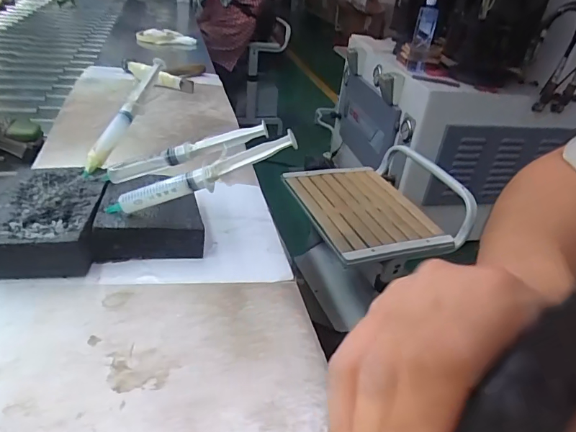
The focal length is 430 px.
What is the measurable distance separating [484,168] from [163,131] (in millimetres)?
1249

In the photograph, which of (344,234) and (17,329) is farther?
(344,234)

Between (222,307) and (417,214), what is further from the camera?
(417,214)

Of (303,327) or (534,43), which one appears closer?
(303,327)

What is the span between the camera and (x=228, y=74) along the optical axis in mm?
2531

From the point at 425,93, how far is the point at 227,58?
1.288 m

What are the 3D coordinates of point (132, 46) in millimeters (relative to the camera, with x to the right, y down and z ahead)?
(-409, -446, 1144)

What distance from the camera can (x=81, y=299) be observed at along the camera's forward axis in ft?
1.067

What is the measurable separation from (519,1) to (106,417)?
5.027 ft

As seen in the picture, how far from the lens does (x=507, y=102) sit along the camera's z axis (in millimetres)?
1429

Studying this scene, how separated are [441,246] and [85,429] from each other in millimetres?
822

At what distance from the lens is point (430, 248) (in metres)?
0.922

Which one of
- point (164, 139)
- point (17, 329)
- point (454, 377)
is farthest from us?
point (164, 139)

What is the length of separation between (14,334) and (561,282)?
33.9 centimetres

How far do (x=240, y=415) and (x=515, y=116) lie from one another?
1.514m

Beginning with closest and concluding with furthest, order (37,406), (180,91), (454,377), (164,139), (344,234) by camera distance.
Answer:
(454,377), (37,406), (164,139), (180,91), (344,234)

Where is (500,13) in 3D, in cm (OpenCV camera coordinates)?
(65.1, -62.0, 129.3)

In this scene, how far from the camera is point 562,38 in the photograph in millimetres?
1309

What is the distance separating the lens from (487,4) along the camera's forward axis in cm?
106.5

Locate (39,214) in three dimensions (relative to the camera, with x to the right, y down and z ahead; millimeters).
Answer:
(-204, -1, 359)

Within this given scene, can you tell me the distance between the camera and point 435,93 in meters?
1.314

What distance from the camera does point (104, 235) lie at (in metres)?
0.351

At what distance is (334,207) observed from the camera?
102.5 centimetres
